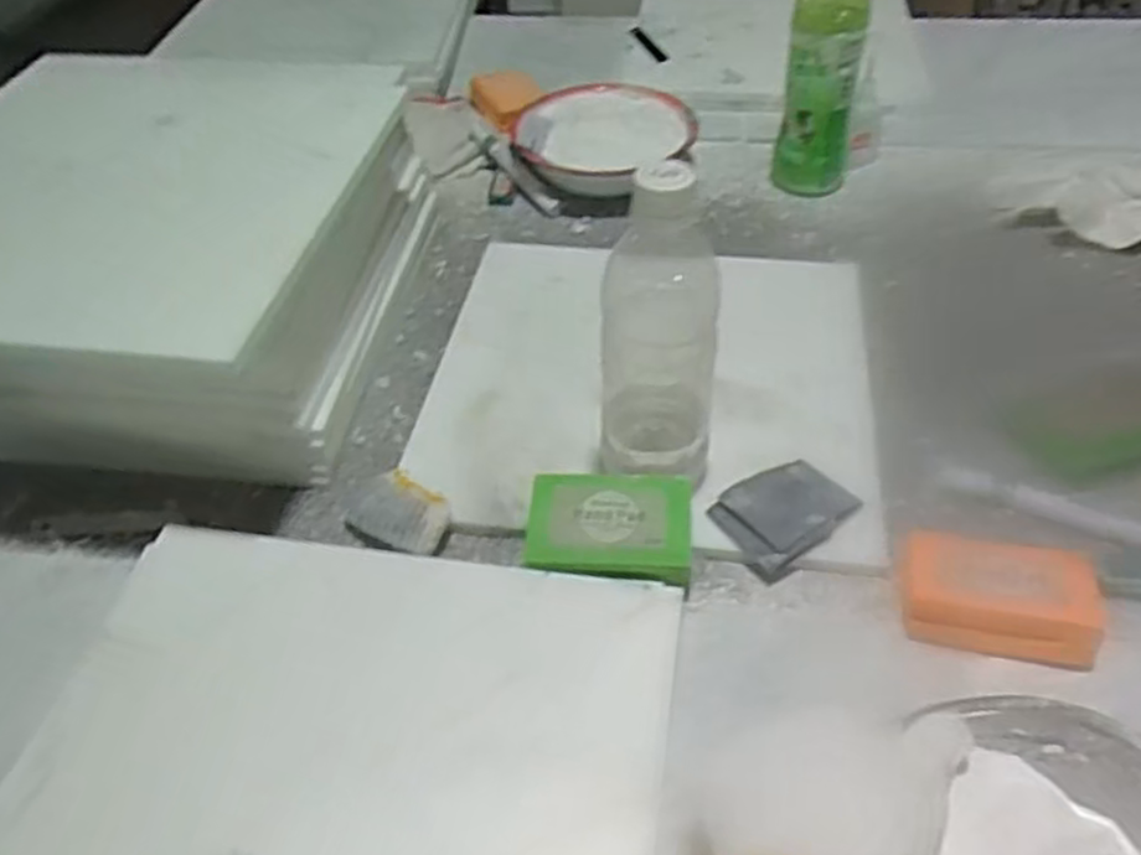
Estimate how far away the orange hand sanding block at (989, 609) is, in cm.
48.9
